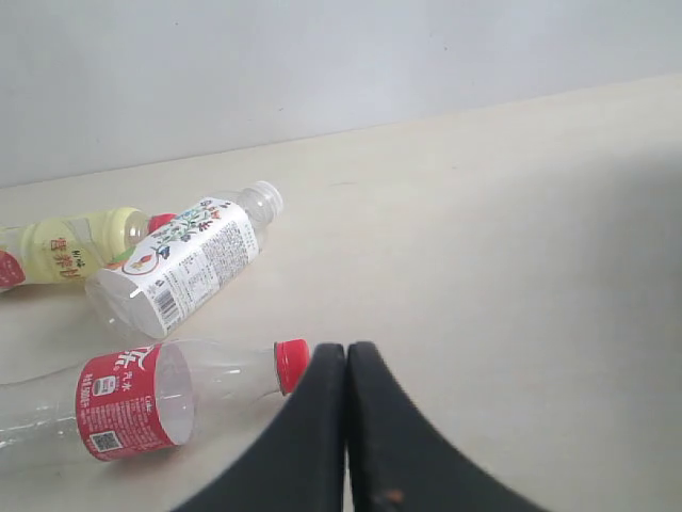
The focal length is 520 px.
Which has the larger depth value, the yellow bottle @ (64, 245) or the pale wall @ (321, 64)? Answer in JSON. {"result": "pale wall"}
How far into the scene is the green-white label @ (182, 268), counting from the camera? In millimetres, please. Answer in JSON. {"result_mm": 382}
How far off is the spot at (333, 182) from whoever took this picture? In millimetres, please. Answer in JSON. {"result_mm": 556}
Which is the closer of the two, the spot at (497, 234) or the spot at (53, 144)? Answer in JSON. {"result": "spot at (497, 234)"}
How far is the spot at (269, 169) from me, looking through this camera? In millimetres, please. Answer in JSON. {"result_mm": 616}
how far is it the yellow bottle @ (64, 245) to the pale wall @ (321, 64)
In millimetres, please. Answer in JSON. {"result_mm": 344}
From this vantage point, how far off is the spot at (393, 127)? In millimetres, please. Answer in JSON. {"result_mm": 640}
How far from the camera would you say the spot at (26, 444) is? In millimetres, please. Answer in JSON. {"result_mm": 285}
